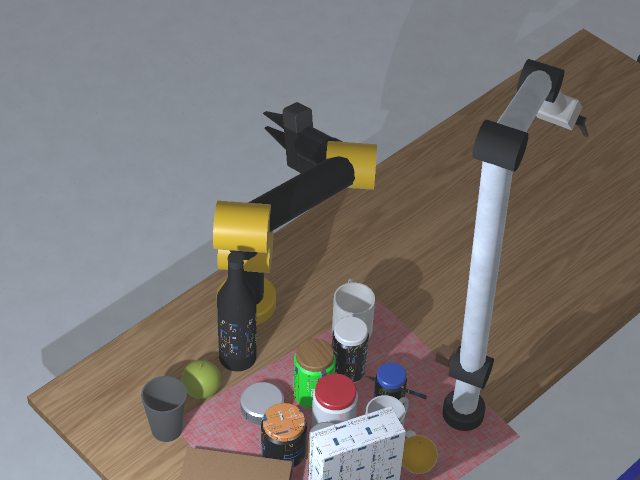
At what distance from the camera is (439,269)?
3.043m

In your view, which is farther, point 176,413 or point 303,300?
point 303,300

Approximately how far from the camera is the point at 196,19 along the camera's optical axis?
464.1 cm

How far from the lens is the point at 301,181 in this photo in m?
2.796

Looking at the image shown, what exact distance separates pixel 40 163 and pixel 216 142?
0.523 metres

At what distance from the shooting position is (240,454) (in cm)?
266.1

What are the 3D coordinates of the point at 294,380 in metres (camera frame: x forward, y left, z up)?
(2.758, 0.050, -0.274)

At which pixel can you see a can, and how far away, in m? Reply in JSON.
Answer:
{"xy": [259, 400], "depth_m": 2.751}

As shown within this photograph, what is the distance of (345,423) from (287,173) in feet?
5.745

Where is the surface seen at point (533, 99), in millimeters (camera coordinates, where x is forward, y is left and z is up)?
(2361, -356, 235)

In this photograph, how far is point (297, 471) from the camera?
8.809 feet

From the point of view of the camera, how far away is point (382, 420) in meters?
2.509

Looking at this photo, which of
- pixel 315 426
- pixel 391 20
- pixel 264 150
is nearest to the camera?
pixel 315 426

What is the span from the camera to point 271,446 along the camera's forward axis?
2.636m

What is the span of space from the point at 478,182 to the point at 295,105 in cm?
49.5

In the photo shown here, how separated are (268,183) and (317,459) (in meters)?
1.740

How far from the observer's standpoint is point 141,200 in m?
4.076

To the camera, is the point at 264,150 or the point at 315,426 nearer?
the point at 315,426
